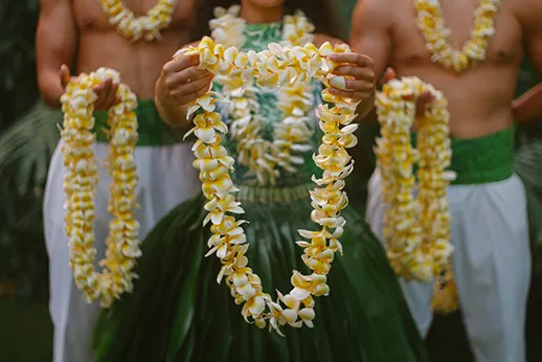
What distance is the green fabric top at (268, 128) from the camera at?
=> 2161mm from the camera.
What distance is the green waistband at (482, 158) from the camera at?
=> 2519mm from the camera.
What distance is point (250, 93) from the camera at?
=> 2157mm from the camera.
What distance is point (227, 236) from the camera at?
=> 1898mm from the camera.
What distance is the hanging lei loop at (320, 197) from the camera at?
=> 1919mm from the camera.
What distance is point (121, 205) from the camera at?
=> 2183mm from the camera.
